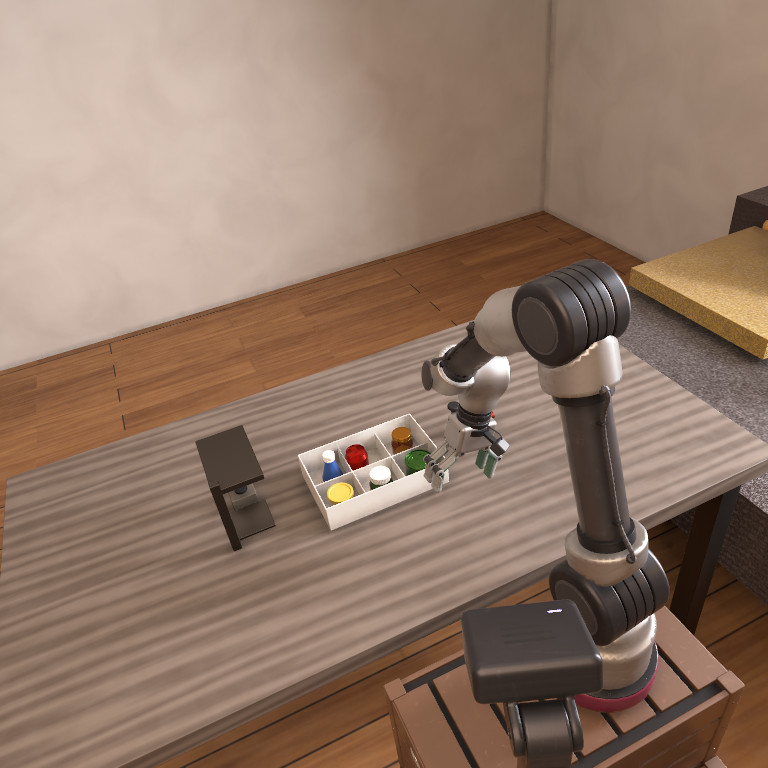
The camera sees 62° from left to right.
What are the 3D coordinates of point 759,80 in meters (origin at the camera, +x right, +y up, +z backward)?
(1.671, 1.351, -2.852)

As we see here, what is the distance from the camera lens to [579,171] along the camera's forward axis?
4162mm

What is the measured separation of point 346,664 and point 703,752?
0.629m

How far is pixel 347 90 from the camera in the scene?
12.006 feet

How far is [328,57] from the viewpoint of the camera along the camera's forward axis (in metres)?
3.527

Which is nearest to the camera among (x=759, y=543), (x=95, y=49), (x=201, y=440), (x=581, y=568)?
(x=581, y=568)

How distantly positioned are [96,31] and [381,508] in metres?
2.862

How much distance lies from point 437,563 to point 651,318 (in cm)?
163.8

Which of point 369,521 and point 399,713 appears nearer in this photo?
point 399,713

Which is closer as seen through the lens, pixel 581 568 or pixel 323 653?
pixel 581 568

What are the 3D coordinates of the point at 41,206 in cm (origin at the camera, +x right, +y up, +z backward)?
(-177.7, 92.1, -332.5)

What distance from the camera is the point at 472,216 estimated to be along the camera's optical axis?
4.443 metres

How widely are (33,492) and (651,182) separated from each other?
343.3 cm

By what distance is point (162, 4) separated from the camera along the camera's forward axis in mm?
3094

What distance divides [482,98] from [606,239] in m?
1.192

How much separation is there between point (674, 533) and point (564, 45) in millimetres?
3074

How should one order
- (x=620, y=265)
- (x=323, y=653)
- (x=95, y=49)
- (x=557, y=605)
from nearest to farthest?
(x=557, y=605), (x=323, y=653), (x=95, y=49), (x=620, y=265)

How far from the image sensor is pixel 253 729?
6.140ft

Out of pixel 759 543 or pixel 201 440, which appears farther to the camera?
pixel 759 543

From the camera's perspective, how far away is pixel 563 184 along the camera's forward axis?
4.357 m

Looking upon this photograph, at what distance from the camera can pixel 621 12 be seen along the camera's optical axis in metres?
3.431

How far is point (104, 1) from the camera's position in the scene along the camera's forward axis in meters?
2.997

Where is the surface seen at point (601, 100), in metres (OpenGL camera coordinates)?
(1.282, 1.671, -3.777)
